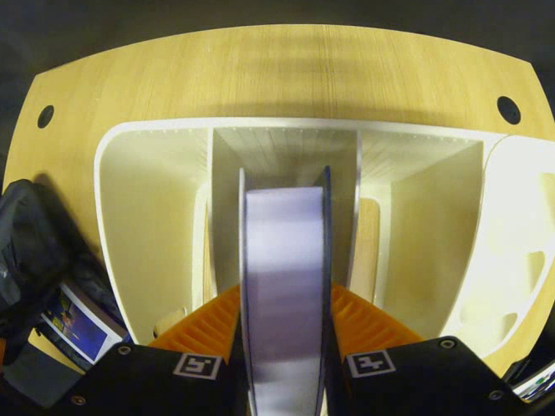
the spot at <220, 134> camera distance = 13.7 cm
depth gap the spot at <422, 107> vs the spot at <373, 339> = 18.1 cm
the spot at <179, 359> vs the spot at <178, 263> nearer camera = the spot at <179, 359>
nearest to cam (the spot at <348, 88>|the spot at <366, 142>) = the spot at <366, 142>
